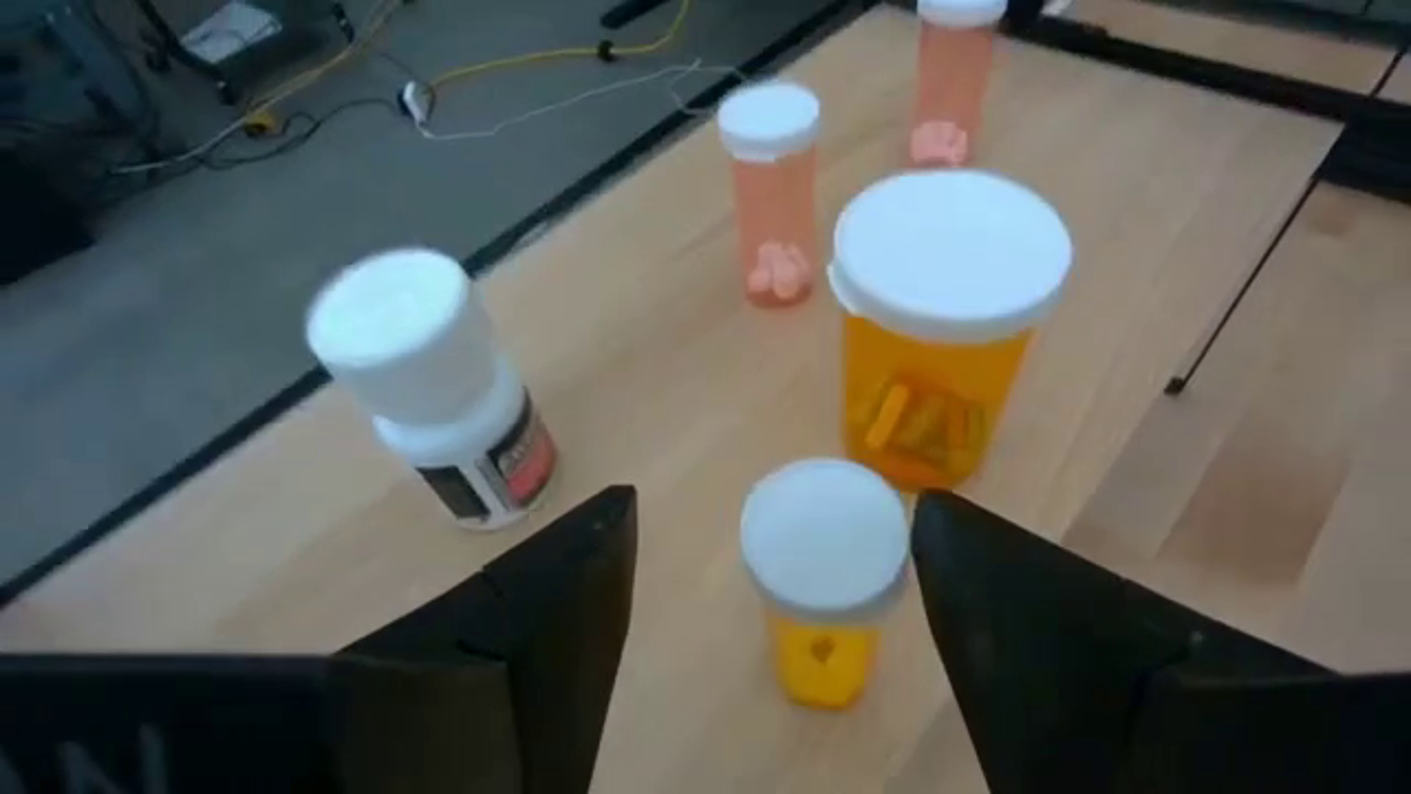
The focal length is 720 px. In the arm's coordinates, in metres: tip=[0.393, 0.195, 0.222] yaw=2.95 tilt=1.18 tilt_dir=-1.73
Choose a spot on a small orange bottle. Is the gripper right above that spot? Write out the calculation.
Small orange bottle: pixel (825, 581)
Where the gripper would land: (777, 534)
Gap right in the picture ≈ 0.007 m
Gap up in the picture ≈ -0.008 m
Picture right, in the arm's axes = (cos(yaw), sin(yaw)) = (cos(2.95), sin(2.95)) = (-0.982, 0.190)
Picture up, in the arm's axes = (-sin(yaw), cos(yaw)) = (-0.190, -0.982)
Move = gap right * picture right + gap up * picture up = 0.007 * (-0.982, 0.190) + (-0.008) * (-0.190, -0.982) = (-0.005, 0.009) m
Target = tip + move = (0.393, 0.195) + (-0.005, 0.009) = (0.388, 0.204) m
Distance to move = sqrt((-0.005)^2 + 0.009^2) = 0.010 m
Lined up (within 0.02 m)? 0.010 < 0.02, so yes
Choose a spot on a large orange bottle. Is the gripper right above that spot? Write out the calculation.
Large orange bottle: pixel (944, 320)
Where the gripper would land: (777, 534)
Gap right in the picture ≈ 0.033 m
Gap up in the picture ≈ 0.039 m
Picture right, in the arm's axes = (cos(yaw), sin(yaw)) = (cos(2.95), sin(2.95)) = (-0.982, 0.190)
Picture up, in the arm's axes = (-sin(yaw), cos(yaw)) = (-0.190, -0.982)
Move = gap right * picture right + gap up * picture up = 0.033 * (-0.982, 0.190) + 0.039 * (-0.190, -0.982) = (-0.040, -0.032) m
Target = tip + move = (0.393, 0.195) + (-0.040, -0.032) = (0.353, 0.163) m
Distance to move = sqrt((-0.040)^2 + (-0.032)^2) = 0.051 m
Lined up (within 0.02 m)? 0.051 >= 0.02, so no
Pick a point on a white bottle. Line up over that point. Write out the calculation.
White bottle: pixel (433, 378)
Where the gripper would land: (777, 534)
Gap right in the picture ≈ -0.067 m
Gap up in the picture ≈ 0.042 m
Picture right, in the arm's axes = (cos(yaw), sin(yaw)) = (cos(2.95), sin(2.95)) = (-0.982, 0.190)
Picture up, in the arm's axes = (-sin(yaw), cos(yaw)) = (-0.190, -0.982)
Move = gap right * picture right + gap up * picture up = -0.067 * (-0.982, 0.190) + 0.042 * (-0.190, -0.982) = (0.058, -0.054) m
Target = tip + move = (0.393, 0.195) + (0.058, -0.054) = (0.451, 0.141) m
Distance to move = sqrt(0.058^2 + (-0.054)^2) = 0.079 m
Lined up already (within 0.02 m)? 0.079 >= 0.02, so no
